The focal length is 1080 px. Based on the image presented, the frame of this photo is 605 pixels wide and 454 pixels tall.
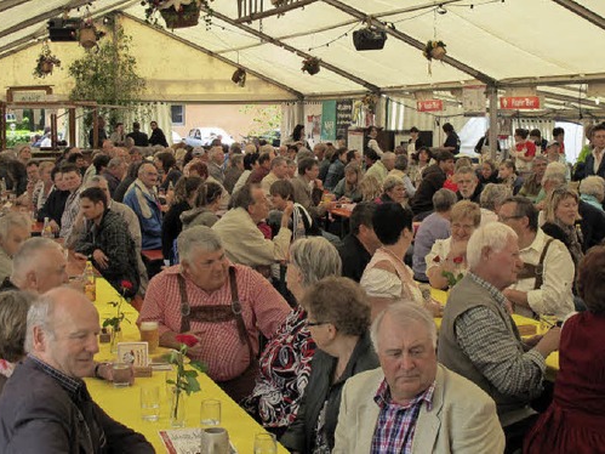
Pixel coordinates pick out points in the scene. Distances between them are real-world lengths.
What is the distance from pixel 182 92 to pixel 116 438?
24.4 meters

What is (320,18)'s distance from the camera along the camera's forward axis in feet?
63.3

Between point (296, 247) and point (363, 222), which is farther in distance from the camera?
point (363, 222)

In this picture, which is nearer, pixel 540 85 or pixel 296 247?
pixel 296 247

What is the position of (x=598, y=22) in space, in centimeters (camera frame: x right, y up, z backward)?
(379, 262, -1373)

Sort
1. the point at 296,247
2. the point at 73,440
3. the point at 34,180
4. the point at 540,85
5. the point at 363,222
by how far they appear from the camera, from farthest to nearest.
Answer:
the point at 540,85 > the point at 34,180 > the point at 363,222 > the point at 296,247 > the point at 73,440

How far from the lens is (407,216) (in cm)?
529

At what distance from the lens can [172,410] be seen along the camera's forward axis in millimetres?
3834

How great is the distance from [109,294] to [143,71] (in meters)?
20.9

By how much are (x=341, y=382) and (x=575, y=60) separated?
42.4 ft

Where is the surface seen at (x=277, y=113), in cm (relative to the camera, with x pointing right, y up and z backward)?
(-106, 474, -4496)

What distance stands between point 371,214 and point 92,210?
259 cm

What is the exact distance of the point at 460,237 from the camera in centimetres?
646

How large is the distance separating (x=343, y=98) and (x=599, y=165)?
15090 mm

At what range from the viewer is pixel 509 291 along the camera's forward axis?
18.9 feet

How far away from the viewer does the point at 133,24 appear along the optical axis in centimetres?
2637

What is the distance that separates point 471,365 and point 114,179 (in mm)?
7939

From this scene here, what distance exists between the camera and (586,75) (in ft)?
53.0

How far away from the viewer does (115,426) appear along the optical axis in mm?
3336

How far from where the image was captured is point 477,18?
51.7ft

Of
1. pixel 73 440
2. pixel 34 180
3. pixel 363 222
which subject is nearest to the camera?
pixel 73 440

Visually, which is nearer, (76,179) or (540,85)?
(76,179)

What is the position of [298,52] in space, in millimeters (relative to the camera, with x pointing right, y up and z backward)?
(-77, 3679, -22737)
